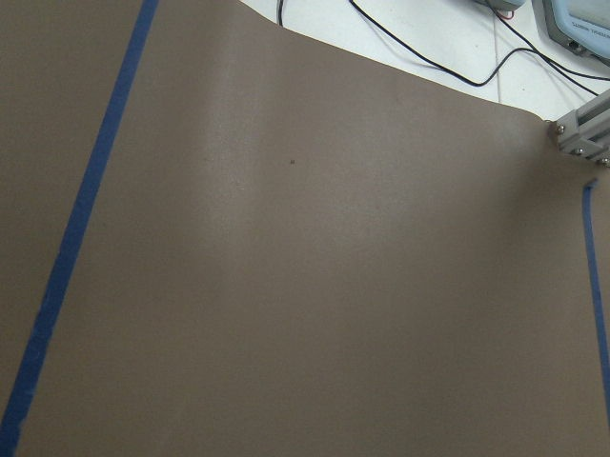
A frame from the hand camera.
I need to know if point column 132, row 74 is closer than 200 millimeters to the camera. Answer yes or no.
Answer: No.
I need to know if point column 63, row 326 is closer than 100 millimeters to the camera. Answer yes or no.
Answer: No.
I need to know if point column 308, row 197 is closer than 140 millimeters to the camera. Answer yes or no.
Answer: No.
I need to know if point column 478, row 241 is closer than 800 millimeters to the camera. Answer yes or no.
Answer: Yes.
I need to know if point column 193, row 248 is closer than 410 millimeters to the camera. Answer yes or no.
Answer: Yes.
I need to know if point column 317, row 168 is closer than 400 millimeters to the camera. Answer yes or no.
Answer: Yes.
